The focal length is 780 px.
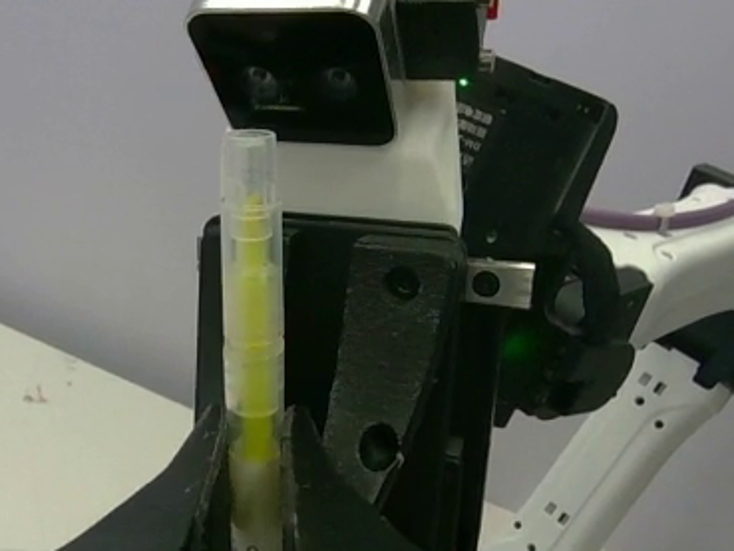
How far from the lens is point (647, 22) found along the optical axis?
0.69 metres

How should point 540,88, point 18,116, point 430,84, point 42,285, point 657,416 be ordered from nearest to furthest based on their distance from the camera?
point 430,84
point 540,88
point 657,416
point 18,116
point 42,285

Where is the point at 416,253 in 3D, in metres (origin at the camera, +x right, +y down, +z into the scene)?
(0.010, -0.004, 0.158)

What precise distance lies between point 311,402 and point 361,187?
0.05 metres

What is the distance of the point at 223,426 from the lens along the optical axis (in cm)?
12.3

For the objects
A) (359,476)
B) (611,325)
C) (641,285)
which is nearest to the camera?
(359,476)

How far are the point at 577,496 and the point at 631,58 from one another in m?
0.39

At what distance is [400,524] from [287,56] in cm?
10.4

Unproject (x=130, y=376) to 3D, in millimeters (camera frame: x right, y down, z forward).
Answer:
(-291, 125, 926)

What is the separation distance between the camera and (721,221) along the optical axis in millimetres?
423

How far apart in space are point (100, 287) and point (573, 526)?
0.62 m

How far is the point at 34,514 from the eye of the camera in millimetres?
644

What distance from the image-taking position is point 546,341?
0.29m

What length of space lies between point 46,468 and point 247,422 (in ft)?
2.18

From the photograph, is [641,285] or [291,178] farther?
[641,285]

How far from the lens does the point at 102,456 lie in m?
0.74

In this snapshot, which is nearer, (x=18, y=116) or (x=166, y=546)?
(x=166, y=546)

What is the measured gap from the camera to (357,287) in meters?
0.16

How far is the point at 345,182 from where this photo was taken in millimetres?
182

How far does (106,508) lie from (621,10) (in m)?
0.63

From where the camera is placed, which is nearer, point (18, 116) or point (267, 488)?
point (267, 488)

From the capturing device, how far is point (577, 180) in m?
0.26

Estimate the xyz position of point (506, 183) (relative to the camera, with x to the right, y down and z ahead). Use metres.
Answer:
(0.041, -0.027, 0.240)
